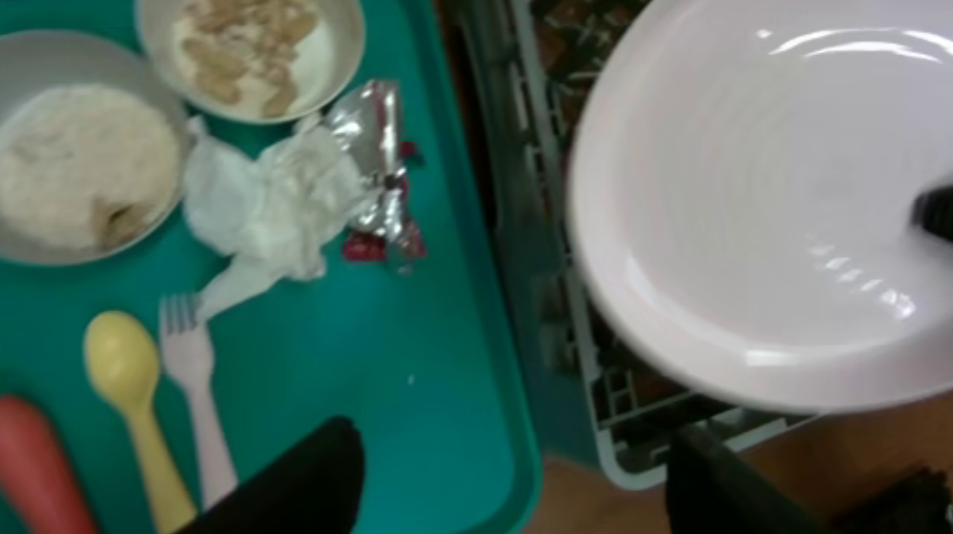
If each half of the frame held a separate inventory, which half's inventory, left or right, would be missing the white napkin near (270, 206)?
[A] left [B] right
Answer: [B] right
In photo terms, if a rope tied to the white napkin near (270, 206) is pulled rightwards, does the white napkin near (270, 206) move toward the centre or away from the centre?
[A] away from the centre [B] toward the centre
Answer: [B] toward the centre
